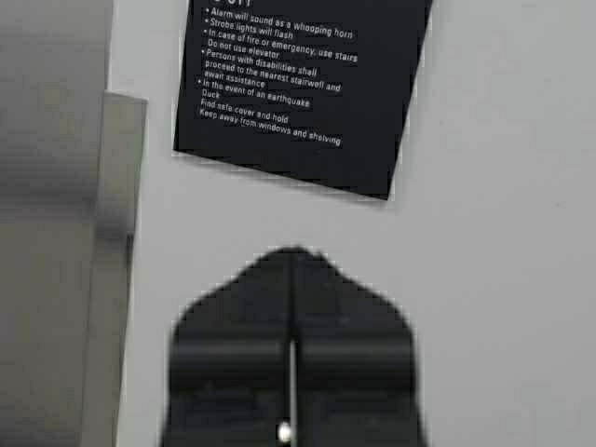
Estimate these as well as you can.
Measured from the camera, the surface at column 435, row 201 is 20.1in away.
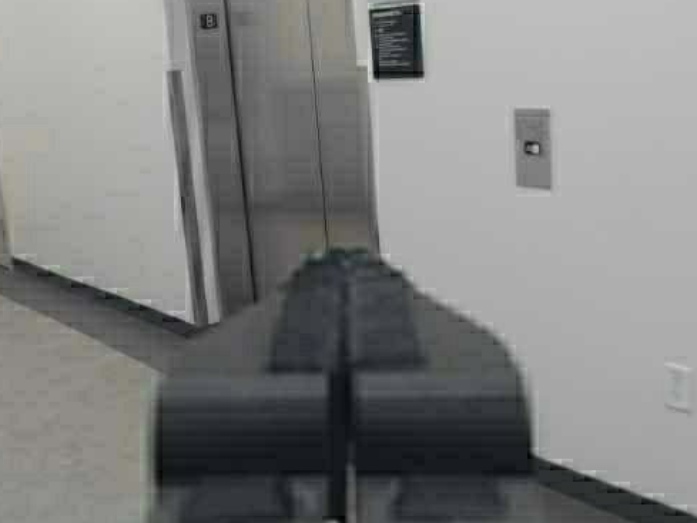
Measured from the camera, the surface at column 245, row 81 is 124.6in away.
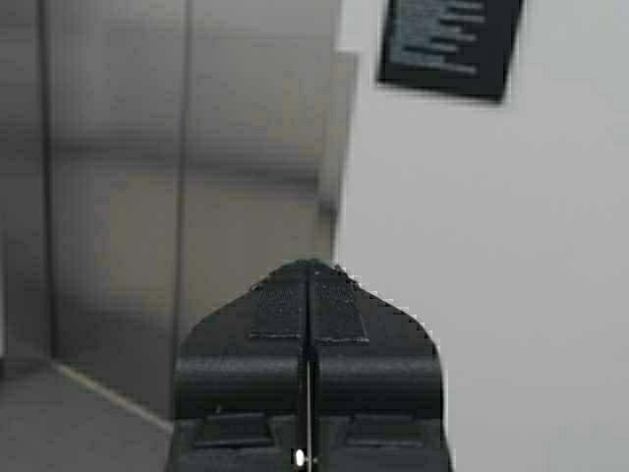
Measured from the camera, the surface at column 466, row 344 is 40.1in away.
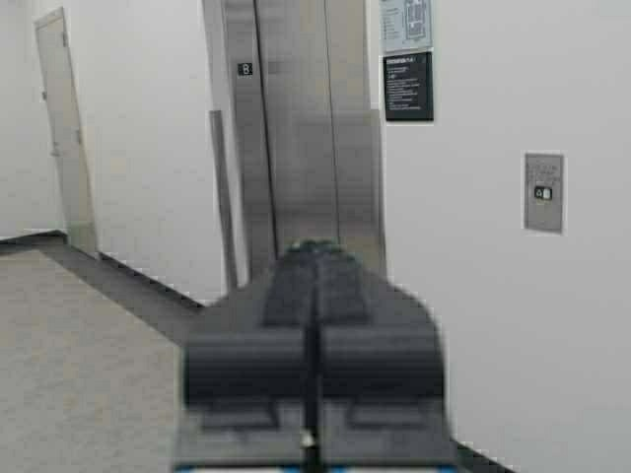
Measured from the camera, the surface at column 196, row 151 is 118.4in away.
